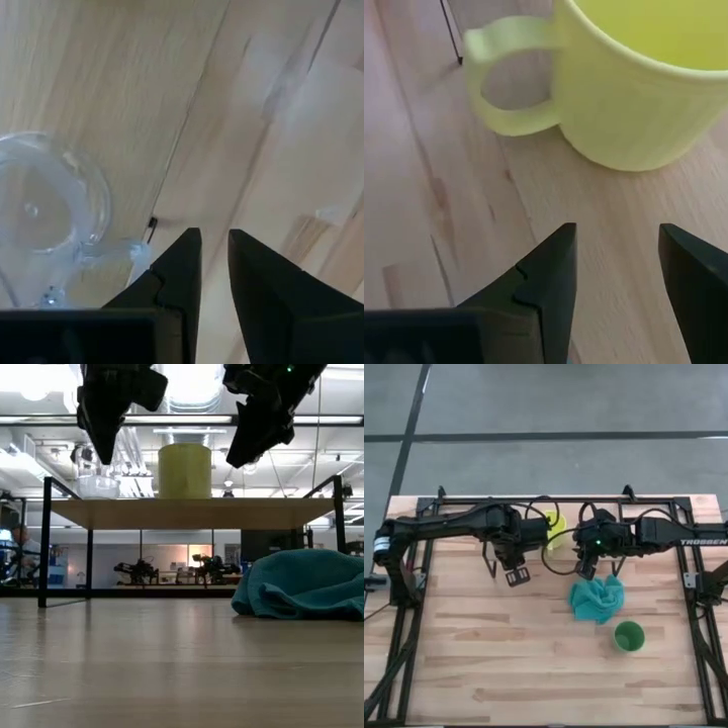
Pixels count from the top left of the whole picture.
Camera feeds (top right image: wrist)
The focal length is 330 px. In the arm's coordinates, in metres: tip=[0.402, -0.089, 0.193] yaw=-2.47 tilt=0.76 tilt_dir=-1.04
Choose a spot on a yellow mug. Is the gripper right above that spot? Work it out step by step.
Yellow mug: at (666, 75)
Spot straight below the gripper: (601, 261)
Offset right in the image ≈ 0.007 m
Offset up in the image ≈ 0.041 m
Image right, in the arm's axes = (cos(yaw), sin(yaw)) = (cos(-2.47), sin(-2.47)) = (-0.783, -0.622)
Image up, in the arm's axes = (-sin(yaw), cos(yaw)) = (0.622, -0.783)
Move = offset right × image right + offset up × image up = 0.007 × (-0.783, -0.622) + 0.041 × (0.622, -0.783) = (0.020, -0.036) m
Target = tip + move = (0.402, -0.089) + (0.020, -0.036) = (0.422, -0.125) m
Distance to move = √(0.020² + (-0.036)²) = 0.041 m
Lined up (within 0.02 m)? 0.041 ≥ 0.02, so no
